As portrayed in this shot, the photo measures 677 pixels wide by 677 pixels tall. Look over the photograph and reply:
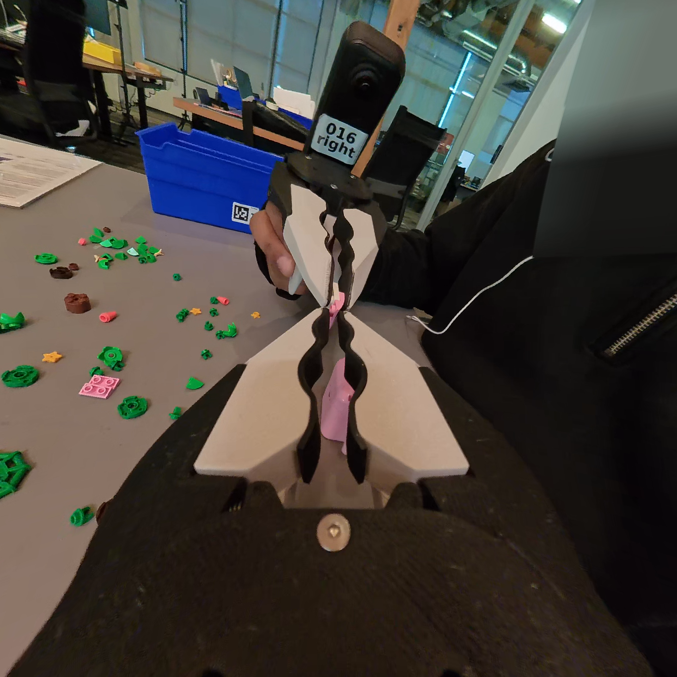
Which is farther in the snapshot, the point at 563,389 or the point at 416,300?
the point at 416,300

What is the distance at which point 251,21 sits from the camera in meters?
4.991

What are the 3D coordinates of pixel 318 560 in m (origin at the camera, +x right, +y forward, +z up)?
(-0.003, 0.047, -0.036)

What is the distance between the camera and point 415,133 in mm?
1583

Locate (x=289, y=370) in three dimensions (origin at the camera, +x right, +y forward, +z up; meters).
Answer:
(-0.016, 0.093, -0.011)

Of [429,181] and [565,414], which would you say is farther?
[429,181]

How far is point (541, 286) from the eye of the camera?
263mm

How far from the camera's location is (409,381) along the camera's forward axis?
0.292 ft

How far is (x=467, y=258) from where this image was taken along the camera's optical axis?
373mm

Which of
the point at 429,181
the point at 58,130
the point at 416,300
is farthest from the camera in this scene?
the point at 429,181

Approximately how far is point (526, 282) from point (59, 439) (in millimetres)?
379

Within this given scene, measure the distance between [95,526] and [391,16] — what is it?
10.284 feet

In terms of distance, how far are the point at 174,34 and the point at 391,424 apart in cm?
766.7

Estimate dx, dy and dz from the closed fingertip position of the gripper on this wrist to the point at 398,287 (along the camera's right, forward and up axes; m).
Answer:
(0.086, 0.255, 0.059)

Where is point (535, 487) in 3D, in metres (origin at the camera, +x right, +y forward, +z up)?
(0.043, 0.062, -0.032)

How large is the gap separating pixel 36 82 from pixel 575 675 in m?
2.409

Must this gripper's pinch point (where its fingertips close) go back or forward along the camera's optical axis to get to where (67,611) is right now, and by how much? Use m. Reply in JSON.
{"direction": "back", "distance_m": 0.109}

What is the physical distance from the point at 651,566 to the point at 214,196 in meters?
0.589

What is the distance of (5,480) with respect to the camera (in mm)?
142

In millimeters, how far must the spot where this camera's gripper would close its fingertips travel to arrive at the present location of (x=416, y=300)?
307

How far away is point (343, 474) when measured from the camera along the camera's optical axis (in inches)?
7.93

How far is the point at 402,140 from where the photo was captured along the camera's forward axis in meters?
1.588

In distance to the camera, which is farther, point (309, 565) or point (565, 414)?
point (565, 414)

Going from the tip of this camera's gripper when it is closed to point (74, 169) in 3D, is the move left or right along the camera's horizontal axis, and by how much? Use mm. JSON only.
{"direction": "left", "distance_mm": 436}

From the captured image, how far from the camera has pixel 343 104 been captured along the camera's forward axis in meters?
0.202

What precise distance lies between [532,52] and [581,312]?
5.528 meters

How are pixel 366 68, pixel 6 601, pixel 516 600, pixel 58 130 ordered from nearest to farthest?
pixel 516 600
pixel 6 601
pixel 366 68
pixel 58 130
